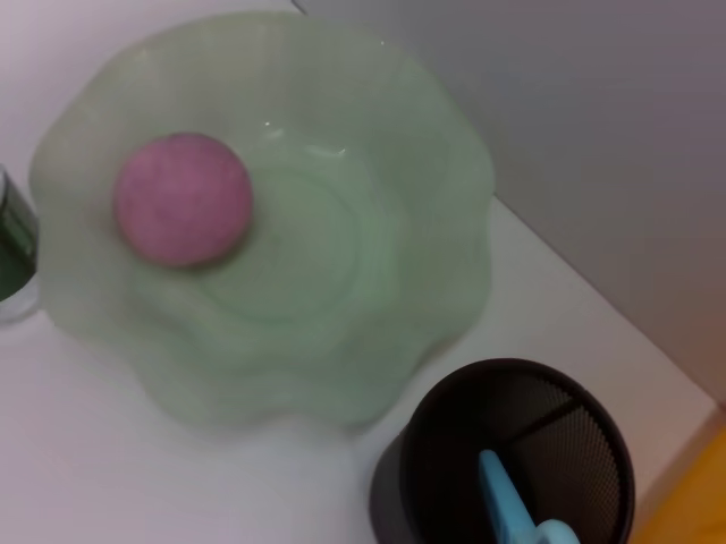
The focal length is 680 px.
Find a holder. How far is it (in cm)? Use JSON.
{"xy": [512, 453], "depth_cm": 30.5}
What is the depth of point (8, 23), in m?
0.409
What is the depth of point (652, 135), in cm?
28.4
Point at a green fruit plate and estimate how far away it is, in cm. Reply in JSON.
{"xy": [374, 204], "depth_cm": 38.1}
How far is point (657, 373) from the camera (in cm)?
36.7
